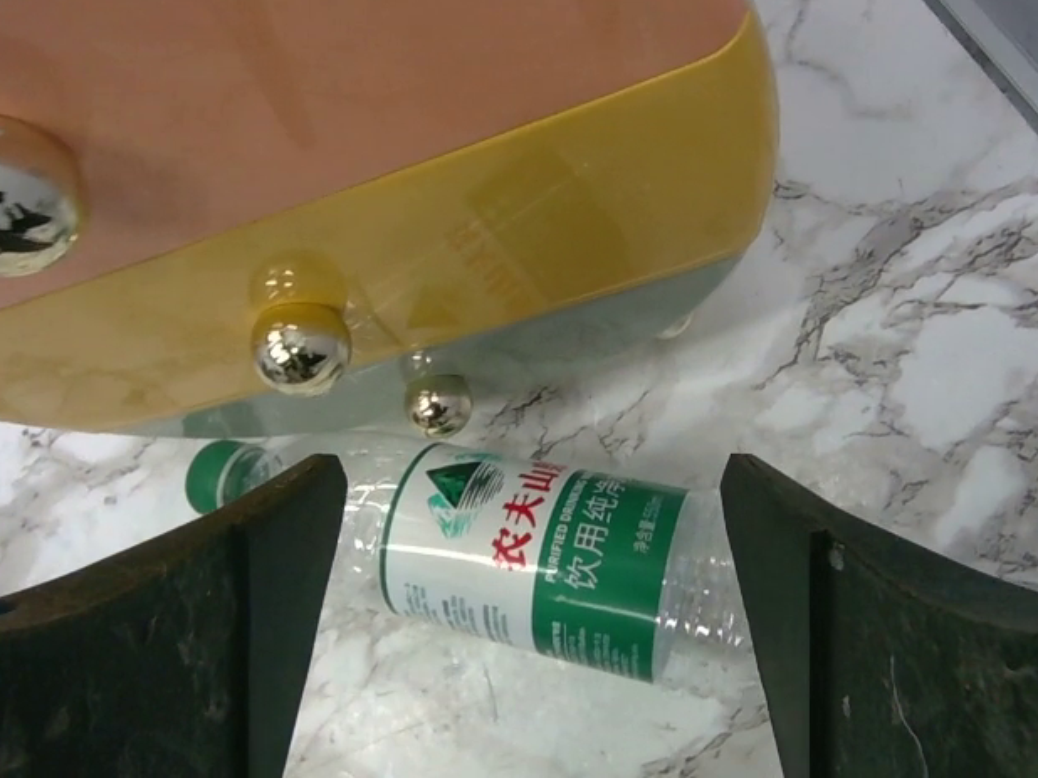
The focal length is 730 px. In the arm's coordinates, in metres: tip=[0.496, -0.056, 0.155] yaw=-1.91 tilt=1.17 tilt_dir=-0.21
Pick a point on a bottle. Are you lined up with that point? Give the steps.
Bottle: at (563, 560)
Spot straight below the gripper: (612, 505)
Offset right in the picture ≈ -0.014 m
Offset up in the picture ≈ -0.017 m
Picture right, in the arm's axes = (cos(yaw), sin(yaw)) = (cos(-1.91), sin(-1.91)) = (-0.333, -0.943)
Picture up, in the arm's axes = (-sin(yaw), cos(yaw)) = (0.943, -0.333)
Move = offset right × picture right + offset up × picture up = -0.014 × (-0.333, -0.943) + (-0.017) × (0.943, -0.333) = (-0.011, 0.019) m
Goal = tip + move = (0.496, -0.056) + (-0.011, 0.019) = (0.485, -0.037) m
Distance to move = √((-0.011)² + 0.019²) = 0.022 m
Lined up (within 0.02 m)? 0.022 ≥ 0.02, so no
